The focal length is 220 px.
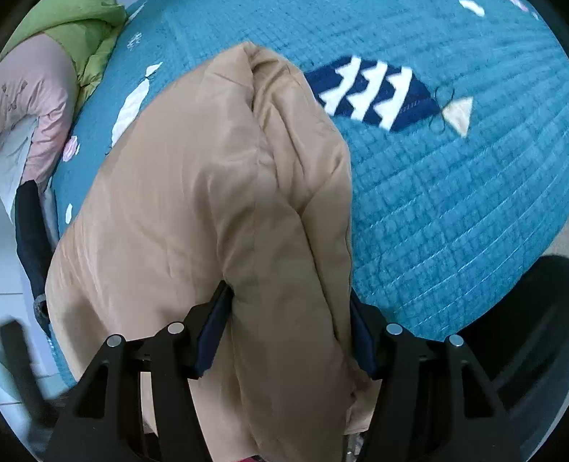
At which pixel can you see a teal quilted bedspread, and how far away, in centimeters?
(446,212), 10.9 centimeters

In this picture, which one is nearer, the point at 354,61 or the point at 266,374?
the point at 266,374

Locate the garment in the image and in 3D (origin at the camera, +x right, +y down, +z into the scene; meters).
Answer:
(218, 197), at (-0.034, -0.017, 0.110)

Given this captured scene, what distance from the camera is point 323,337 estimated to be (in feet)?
0.317

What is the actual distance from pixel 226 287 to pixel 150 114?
0.503ft

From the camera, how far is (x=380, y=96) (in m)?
0.124

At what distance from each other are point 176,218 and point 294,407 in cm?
12.9

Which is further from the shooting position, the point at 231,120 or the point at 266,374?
the point at 231,120

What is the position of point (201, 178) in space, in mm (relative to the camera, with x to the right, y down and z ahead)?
(-46, -29, 116)

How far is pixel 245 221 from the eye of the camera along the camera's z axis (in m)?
0.106

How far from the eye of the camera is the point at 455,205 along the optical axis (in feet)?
0.351

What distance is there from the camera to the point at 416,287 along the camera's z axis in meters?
0.113

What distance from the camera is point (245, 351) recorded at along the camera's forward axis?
99 millimetres

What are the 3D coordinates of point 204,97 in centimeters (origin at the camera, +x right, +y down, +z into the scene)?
(-5.3, -8.9, 12.2)

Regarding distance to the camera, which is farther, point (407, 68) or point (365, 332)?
point (407, 68)

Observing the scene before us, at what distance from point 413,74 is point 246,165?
0.143 m

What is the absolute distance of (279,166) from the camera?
0.387 feet

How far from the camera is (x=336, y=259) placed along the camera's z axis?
10.7cm

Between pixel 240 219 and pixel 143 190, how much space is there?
0.091m
